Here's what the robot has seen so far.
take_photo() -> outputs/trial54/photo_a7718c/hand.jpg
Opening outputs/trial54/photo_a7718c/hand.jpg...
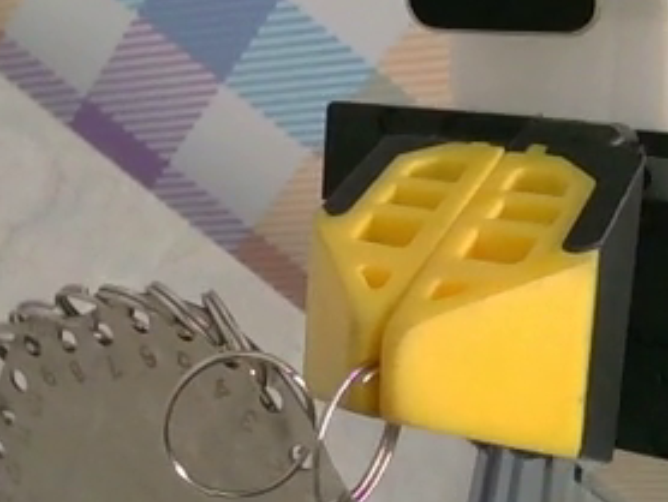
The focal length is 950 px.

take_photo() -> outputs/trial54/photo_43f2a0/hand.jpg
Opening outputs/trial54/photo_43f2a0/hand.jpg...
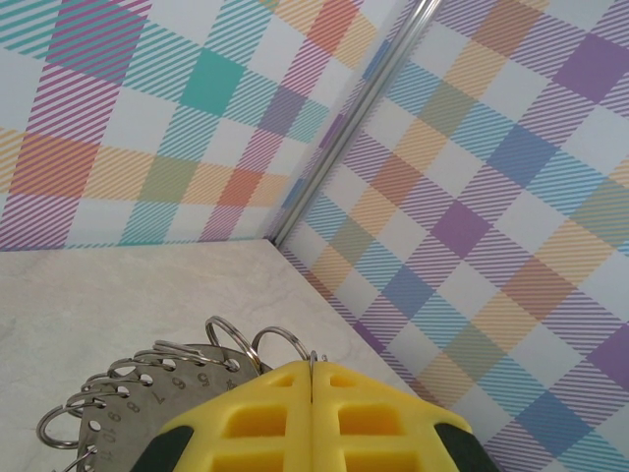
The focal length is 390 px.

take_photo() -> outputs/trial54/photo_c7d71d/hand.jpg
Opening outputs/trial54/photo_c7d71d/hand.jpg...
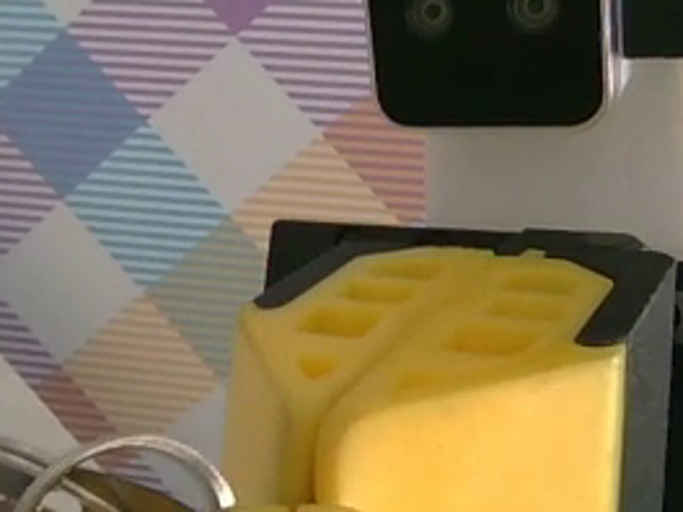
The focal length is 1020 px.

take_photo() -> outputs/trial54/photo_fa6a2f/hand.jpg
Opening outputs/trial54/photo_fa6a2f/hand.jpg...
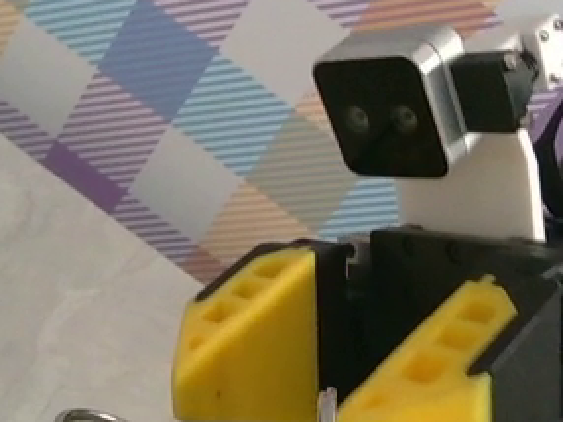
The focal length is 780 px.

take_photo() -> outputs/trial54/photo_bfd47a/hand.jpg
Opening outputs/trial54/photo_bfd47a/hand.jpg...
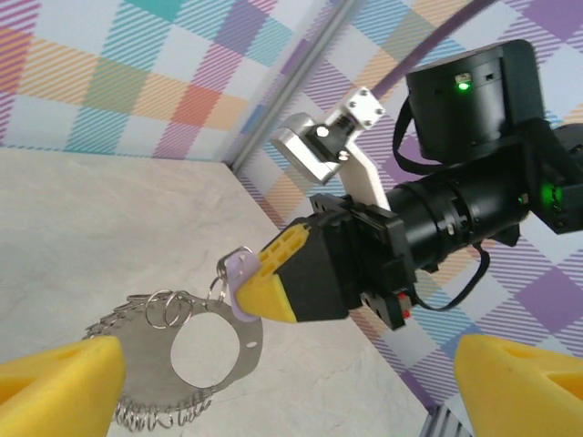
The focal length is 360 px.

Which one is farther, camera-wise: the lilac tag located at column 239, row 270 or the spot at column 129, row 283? The spot at column 129, row 283 is more distant.
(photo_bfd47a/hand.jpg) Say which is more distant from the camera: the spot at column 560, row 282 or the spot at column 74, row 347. The farther one is the spot at column 560, row 282.
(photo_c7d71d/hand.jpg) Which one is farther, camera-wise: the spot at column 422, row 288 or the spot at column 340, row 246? The spot at column 340, row 246 lies farther out.
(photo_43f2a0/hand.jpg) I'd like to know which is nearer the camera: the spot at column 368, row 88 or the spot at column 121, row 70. The spot at column 121, row 70 is closer.
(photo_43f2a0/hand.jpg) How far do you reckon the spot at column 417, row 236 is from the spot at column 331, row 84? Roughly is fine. ~364 mm
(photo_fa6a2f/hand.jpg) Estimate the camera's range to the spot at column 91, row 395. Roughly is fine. 542 mm.
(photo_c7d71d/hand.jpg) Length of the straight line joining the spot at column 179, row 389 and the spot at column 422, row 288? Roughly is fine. Just about 629 mm.
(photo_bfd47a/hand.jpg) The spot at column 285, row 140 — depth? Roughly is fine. Looks like 206 mm.
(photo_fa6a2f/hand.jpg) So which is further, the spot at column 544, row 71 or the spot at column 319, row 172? The spot at column 319, row 172, I'd say.
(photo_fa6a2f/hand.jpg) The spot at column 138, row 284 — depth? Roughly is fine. The spot at column 138, row 284 sits about 661 mm away.
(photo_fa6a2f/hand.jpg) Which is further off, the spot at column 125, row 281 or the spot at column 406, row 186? The spot at column 125, row 281 is further away.
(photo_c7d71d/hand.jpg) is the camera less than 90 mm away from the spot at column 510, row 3 no
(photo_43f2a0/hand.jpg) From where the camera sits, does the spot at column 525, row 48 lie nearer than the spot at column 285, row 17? no
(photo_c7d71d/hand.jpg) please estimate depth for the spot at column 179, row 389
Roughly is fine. 748 mm or so.
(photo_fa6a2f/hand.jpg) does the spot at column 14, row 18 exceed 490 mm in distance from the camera yes
